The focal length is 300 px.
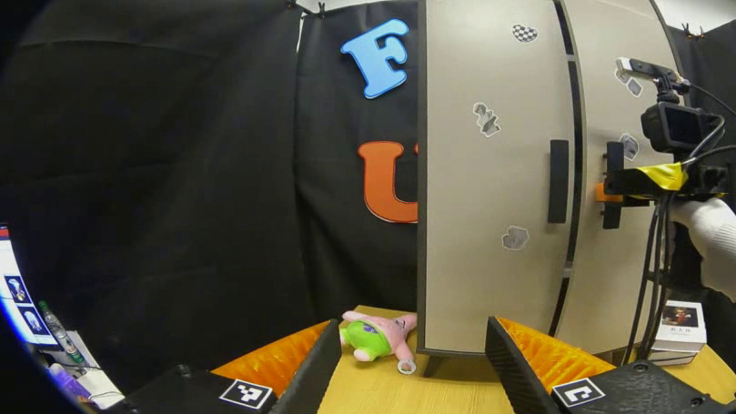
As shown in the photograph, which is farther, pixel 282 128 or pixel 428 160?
pixel 282 128

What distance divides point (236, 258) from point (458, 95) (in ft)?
2.508

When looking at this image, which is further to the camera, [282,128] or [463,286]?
[282,128]

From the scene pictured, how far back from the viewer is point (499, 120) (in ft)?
1.337

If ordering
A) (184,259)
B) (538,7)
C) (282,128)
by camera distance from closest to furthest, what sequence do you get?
(538,7)
(184,259)
(282,128)

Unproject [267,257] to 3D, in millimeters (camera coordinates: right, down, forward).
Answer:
(-336, 184, 905)

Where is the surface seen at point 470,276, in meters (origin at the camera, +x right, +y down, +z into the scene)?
(0.175, 0.139, 0.470)

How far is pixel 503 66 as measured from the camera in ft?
1.274

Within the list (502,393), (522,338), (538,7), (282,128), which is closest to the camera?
(522,338)

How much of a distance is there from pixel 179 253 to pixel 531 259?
80.9 centimetres

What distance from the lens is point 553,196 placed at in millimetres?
366

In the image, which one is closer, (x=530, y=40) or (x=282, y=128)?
(x=530, y=40)

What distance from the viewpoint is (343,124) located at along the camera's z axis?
0.983 metres

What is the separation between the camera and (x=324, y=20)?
0.981m

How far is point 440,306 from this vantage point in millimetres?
502

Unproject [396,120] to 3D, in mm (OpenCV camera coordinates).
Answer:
(89, -333, 944)

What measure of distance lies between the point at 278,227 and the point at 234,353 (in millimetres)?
508

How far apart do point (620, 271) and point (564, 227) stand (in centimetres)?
16.0

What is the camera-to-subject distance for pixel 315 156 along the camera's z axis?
1014mm

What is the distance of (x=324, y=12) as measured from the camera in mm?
975

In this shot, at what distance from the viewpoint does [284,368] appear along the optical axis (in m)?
0.098

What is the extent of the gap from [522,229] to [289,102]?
889 mm

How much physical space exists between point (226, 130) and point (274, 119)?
194mm
